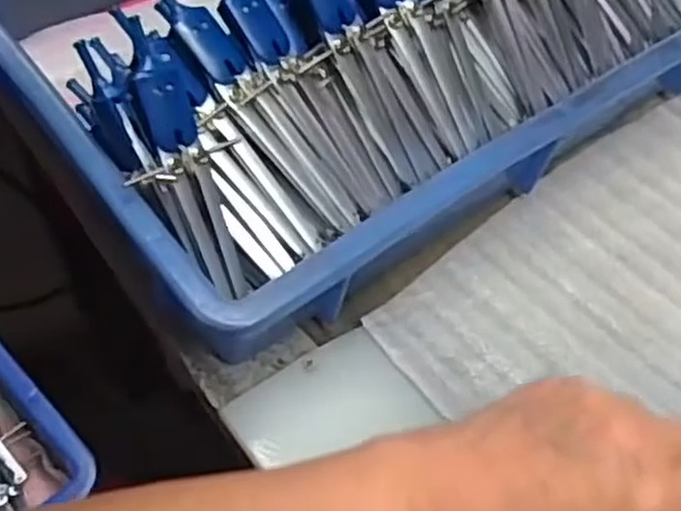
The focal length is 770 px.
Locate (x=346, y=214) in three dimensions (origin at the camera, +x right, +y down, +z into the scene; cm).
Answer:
(0.2, -1.9, 37.1)

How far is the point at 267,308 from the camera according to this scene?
326mm

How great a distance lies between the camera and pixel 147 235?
1.073 ft

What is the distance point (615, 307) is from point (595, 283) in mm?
17

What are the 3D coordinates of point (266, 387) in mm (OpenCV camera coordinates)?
(-37, 65, 374)

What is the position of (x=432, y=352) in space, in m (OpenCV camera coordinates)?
(0.046, 0.050, 0.395)

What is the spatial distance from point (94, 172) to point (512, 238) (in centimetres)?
23.3

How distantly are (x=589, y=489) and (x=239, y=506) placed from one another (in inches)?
4.48

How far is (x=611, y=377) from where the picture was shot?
1.323 feet

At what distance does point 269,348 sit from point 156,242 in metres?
0.095

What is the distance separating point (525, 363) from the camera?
0.401 m

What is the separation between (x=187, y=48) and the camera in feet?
1.134

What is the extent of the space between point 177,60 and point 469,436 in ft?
0.687

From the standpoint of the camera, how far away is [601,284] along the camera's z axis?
0.437 m

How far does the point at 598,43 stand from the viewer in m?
0.463

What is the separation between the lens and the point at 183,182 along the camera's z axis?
1.122 feet

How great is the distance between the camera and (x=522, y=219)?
0.451 m

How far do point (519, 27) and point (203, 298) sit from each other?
239 millimetres
